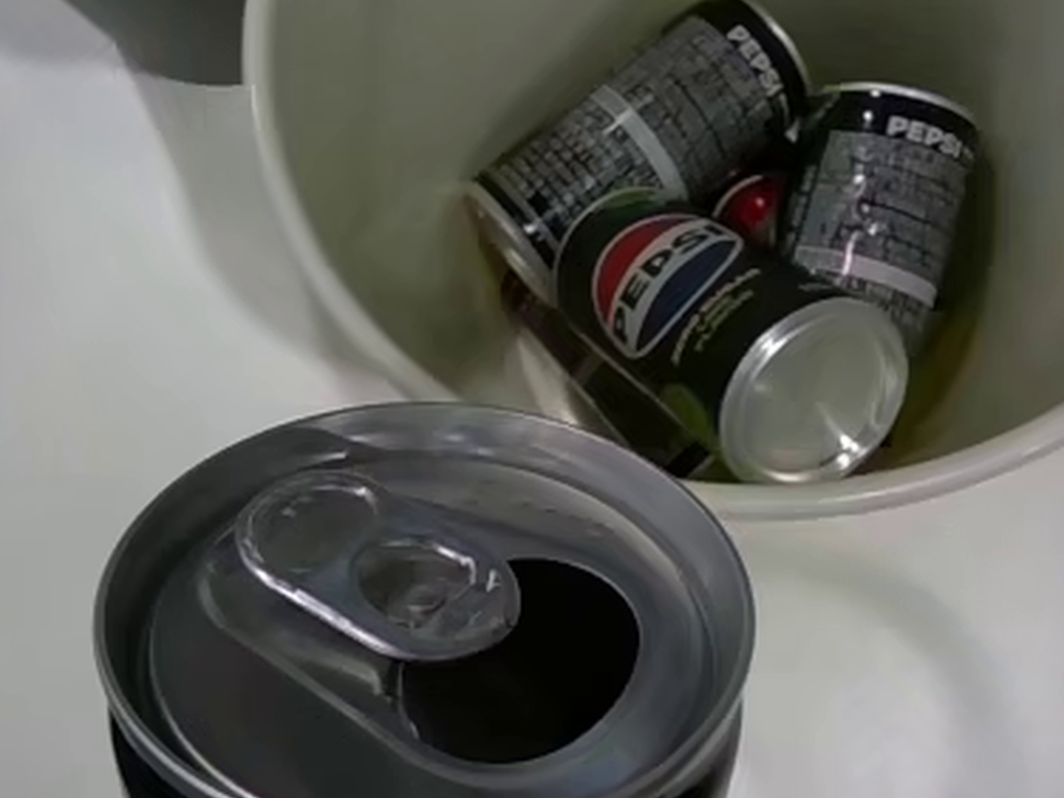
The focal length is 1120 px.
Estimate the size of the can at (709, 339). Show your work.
Real span ≈ 9.6 cm
Edges: (562, 260), (885, 434)
Span in the image = √((885 - 562)² + (434 - 260)²) = 367 px
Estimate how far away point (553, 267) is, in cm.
31.7
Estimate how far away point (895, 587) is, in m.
0.401
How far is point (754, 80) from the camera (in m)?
0.330
